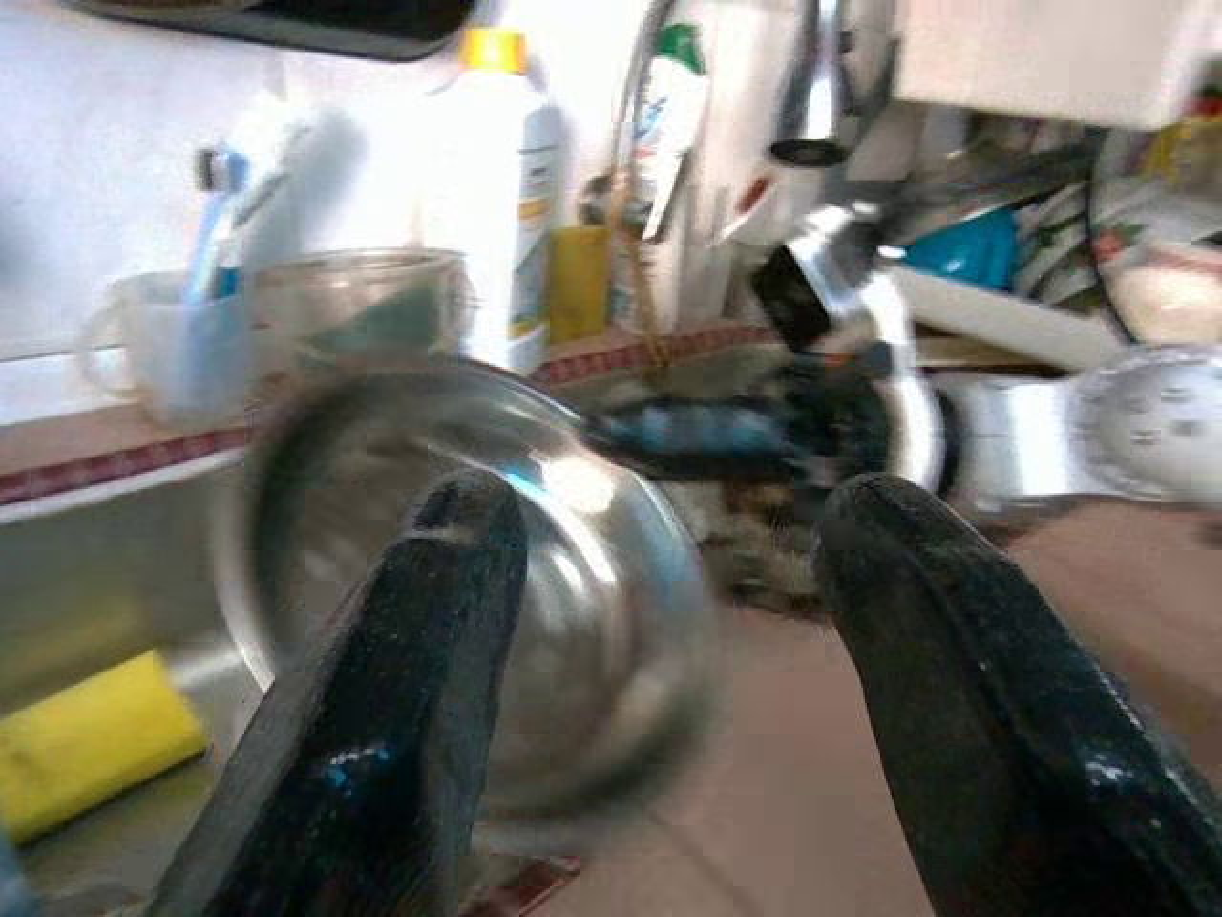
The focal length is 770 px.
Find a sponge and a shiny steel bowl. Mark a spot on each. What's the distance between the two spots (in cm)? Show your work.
Sponge: pixel (121, 726), depth: about 41.2 cm
Shiny steel bowl: pixel (608, 677), depth: about 25.2 cm
Gap in the image plane: about 27.6 cm
Depth gap = 41.2 - 25.2 = 16.0 cm
Total distance = sqrt(gap in the image plane^2 + depth gap^2) = sqrt(27.6^2 + 16.0^2) = 31.9 cm
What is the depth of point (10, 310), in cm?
42.1
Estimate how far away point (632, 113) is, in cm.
61.7
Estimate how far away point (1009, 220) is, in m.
0.73
